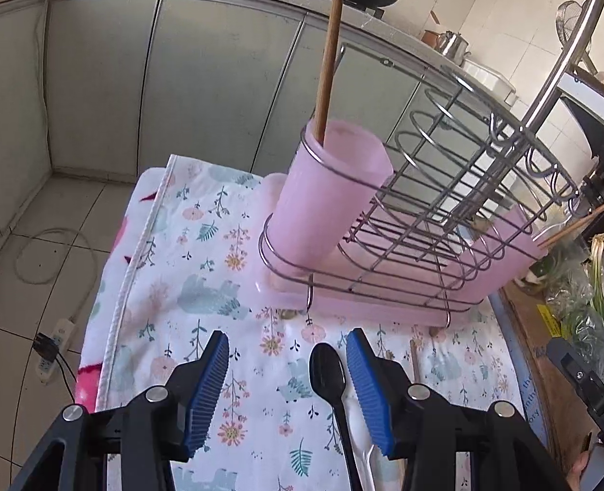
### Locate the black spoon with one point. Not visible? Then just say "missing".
331,384

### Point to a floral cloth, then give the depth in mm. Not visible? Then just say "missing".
254,442, 190mm

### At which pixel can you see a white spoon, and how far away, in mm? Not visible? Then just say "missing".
365,454, 207mm

